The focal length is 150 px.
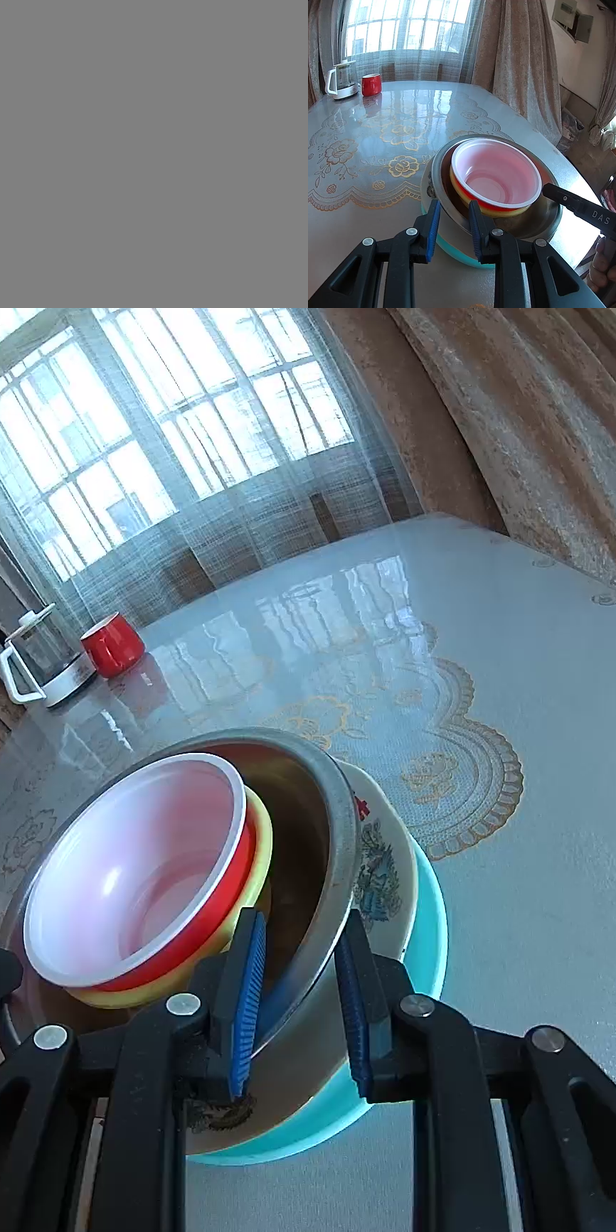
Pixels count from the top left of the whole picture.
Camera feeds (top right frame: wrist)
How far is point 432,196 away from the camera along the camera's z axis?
154 millimetres

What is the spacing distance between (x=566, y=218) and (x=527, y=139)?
0.887ft

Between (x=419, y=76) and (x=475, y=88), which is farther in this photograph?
(x=419, y=76)

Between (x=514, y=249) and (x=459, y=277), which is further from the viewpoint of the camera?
(x=459, y=277)

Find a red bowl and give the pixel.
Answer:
[482, 205]

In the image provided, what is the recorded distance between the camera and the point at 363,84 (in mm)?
443

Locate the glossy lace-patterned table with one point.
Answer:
(361, 166)

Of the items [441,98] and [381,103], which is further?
[441,98]

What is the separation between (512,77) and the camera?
866 mm

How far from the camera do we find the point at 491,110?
546mm

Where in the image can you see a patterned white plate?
(428, 187)

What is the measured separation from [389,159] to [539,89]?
4.052 ft

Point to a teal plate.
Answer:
[455, 251]

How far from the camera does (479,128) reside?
0.408 m

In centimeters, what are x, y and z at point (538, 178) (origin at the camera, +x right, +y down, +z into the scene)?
(9.8, 3.0, 16.6)

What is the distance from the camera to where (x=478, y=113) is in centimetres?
49.3

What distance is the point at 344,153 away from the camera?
9.22 inches

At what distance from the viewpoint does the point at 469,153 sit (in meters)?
0.197

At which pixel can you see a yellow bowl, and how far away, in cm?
(503, 212), 13.1 cm

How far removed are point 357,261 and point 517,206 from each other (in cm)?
13.7

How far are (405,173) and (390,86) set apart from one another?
1.959 feet

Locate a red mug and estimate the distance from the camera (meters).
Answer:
(371, 84), 0.447 meters

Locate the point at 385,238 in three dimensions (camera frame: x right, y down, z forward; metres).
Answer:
(-0.097, 0.106, 0.143)
